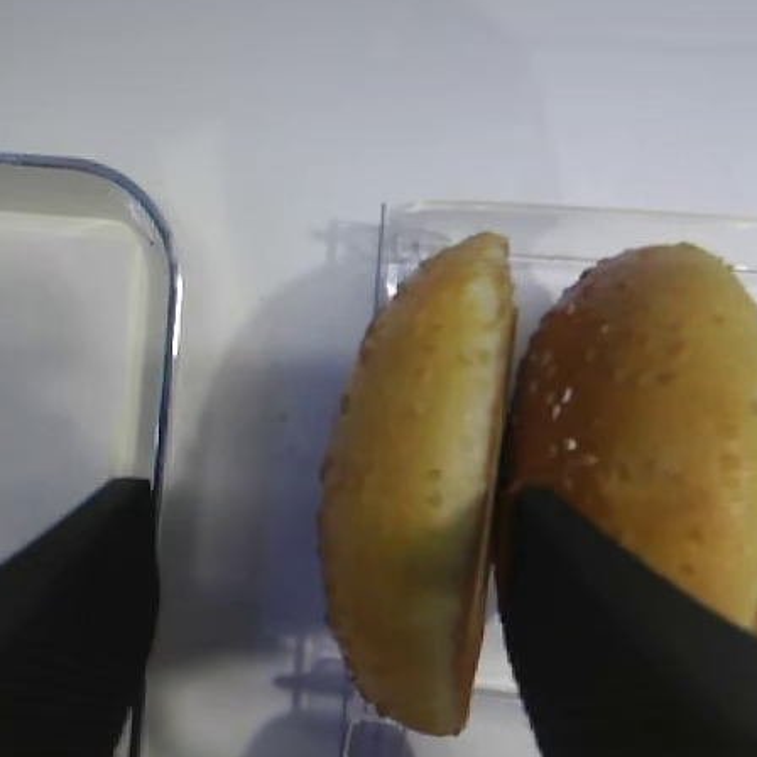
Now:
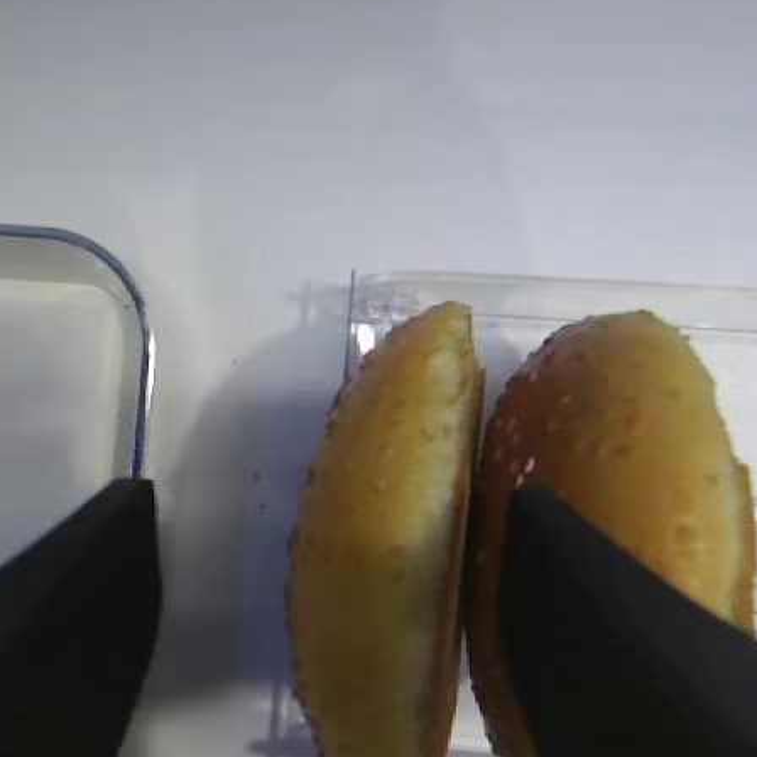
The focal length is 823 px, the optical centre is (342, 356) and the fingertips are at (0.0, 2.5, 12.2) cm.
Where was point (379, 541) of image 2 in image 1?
[415, 466]
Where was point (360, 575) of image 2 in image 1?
[396, 499]
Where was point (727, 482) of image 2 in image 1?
out of view
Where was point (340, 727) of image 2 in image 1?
[372, 649]
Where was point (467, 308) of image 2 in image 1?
[504, 238]
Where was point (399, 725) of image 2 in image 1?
[433, 644]
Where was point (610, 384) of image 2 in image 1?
[652, 312]
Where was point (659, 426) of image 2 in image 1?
[704, 353]
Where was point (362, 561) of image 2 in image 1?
[398, 486]
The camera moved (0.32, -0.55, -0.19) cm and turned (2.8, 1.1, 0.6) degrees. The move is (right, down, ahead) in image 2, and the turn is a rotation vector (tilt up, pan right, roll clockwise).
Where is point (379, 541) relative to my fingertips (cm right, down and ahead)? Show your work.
Match in image 1: (415, 466)
Lens distortion: small
With the camera's turn undone = (415, 466) rotated by (-2.8, -1.1, -0.6) degrees = (401, 506)
Disparity in y = 506 − 541 = -35 px
Pixels from centre = 506 − 356 = 150 px
Depth = (focal length × move down − pixels from centre × move ahead) ÷ disparity = (823 × (-0.55) − 150 × (-0.19)) ÷ (-35) = (-452.65 − (-28.5)) ÷ (-35) = -424.15 ÷ (-35) = 12.1 cm
Right of the camera = (x − centre x) × depth ÷ focal length = (379 − 342) × 12.1 ÷ 823 = 0.5 cm
Down from the camera = (y − centre y) × depth ÷ focal length = (541 − 356) × 12.1 ÷ 823 = 2.7 cm
From the fingertips = (right, down, depth) − fingertips = (0.5, 2.7, 12.1) − (0.0, 2.5, 12.2) = (0.5, 0.2, -0.1) cm
Between the fingers? yes
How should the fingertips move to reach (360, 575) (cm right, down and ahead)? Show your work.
Match in image 1: (396, 499)
Lens distortion: small
With the camera's turn undone = (396, 499) rotated by (-2.8, -1.1, -0.6) degrees = (382, 540)
Disparity in y = 540 − 575 = -35 px
Pixels from centre = 540 − 356 = 184 px
Depth = (focal length × move down − pixels from centre × move ahead) ÷ disparity = (823 × (-0.55) − 184 × (-0.19)) ÷ (-35) = (-452.65 − (-34.96)) ÷ (-35) = -417.69 ÷ (-35) = 11.9 cm
Right of the camera = (x − centre x) × depth ÷ focal length = (360 − 342) × 11.9 ÷ 823 = 0.3 cm
Down from the camera = (y − centre y) × depth ÷ focal length = (575 − 356) × 11.9 ÷ 823 = 3.2 cm
From the fingertips = (right, down, depth) − fingertips = (0.3, 3.2, 11.9) − (0.0, 2.5, 12.2) = (0.3, 0.7, -0.3) cm
Between the fingers? yes
